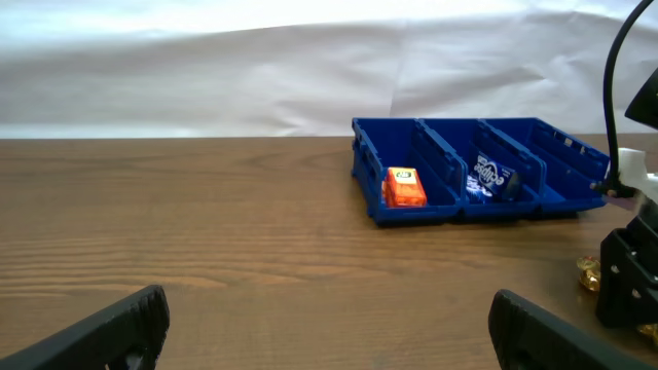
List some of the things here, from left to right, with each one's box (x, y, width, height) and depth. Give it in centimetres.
blue plastic bin: [353, 118, 109, 106], 48.8 cm
orange box: [382, 168, 45, 40], 39.1 cm
blue plastic bin: [422, 119, 124, 99], 49.8 cm
dark blue snack package: [466, 175, 26, 28], 43.2 cm
dark blue snack package: [472, 151, 49, 49], 43.0 cm

